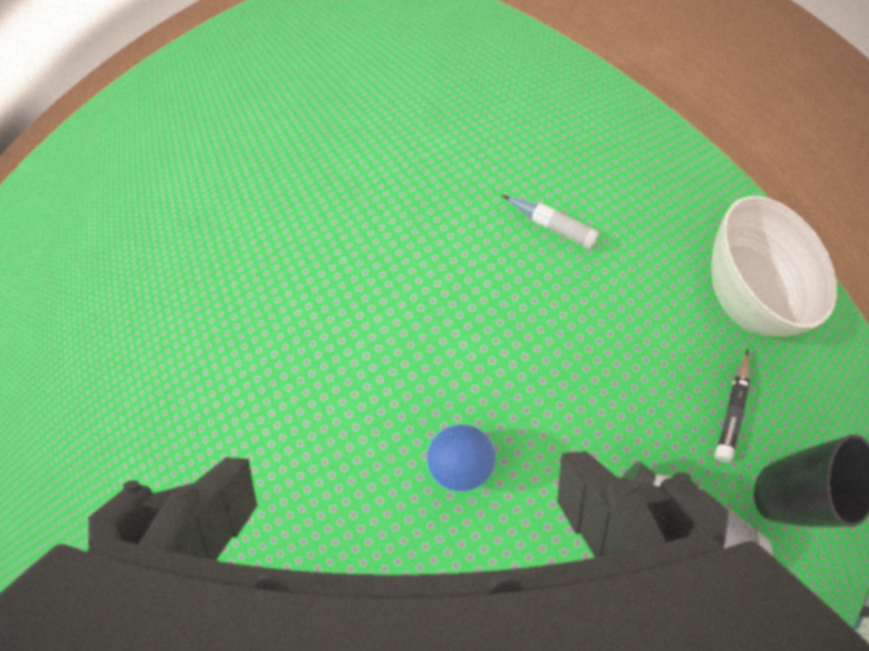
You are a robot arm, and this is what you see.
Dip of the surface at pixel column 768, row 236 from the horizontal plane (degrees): 70
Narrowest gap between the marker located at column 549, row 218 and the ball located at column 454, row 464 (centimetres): 16.9
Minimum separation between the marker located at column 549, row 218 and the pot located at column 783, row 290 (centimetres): 9.7
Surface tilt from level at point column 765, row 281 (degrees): 0
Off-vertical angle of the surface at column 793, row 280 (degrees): 25
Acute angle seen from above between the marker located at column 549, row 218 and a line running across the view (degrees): 35
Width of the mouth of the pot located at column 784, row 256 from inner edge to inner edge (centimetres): 11.4
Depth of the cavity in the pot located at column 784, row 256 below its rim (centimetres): 5.2
